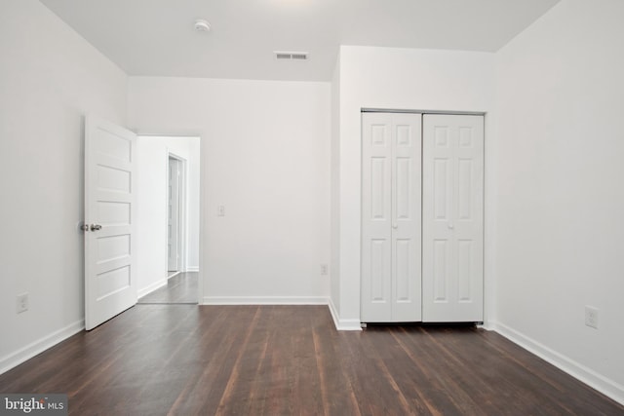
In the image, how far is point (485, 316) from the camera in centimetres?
300

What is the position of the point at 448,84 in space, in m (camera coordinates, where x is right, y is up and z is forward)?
(1.34, 1.22, 3.00)

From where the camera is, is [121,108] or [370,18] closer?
[370,18]

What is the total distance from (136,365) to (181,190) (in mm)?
3889

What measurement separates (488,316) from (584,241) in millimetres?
1260

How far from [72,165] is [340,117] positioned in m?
2.49

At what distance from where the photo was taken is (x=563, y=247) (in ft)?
7.28

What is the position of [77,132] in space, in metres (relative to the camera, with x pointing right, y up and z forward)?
(-2.15, 0.70, 2.79)

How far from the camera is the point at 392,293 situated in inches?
117

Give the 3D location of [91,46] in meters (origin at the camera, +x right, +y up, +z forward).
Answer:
(-2.15, 1.57, 2.96)

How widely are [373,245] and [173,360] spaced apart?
1939mm

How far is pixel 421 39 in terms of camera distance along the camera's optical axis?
2824 millimetres

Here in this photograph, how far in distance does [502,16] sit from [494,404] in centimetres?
281

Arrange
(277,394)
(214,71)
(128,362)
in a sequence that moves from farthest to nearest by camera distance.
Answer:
(214,71) > (128,362) > (277,394)

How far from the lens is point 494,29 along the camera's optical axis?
264 cm

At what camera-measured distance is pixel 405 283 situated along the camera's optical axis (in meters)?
2.98

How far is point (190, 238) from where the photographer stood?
5.72 m

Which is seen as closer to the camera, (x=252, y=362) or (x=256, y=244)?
(x=252, y=362)

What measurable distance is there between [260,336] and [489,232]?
7.89ft

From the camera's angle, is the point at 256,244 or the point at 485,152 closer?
the point at 485,152

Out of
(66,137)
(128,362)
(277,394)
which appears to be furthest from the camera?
(66,137)

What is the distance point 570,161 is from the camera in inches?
85.4

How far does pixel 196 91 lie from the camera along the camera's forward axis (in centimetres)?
365
